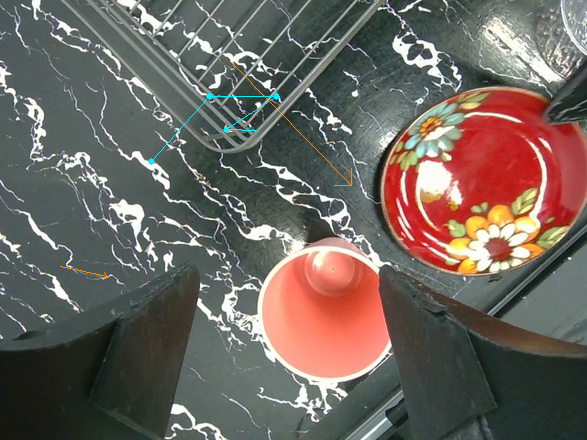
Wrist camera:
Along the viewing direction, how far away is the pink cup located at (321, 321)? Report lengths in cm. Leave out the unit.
29.4
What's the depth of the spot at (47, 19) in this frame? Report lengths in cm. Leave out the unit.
36.0
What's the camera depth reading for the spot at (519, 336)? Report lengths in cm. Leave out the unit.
7.4
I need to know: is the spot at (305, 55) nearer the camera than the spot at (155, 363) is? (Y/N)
N
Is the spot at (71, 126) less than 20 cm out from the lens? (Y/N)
N
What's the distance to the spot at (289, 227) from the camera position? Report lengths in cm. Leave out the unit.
34.7
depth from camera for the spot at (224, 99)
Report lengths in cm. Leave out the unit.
34.2
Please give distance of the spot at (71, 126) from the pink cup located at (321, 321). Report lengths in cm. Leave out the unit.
32.2
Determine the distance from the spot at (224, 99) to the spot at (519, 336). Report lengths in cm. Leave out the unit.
32.4
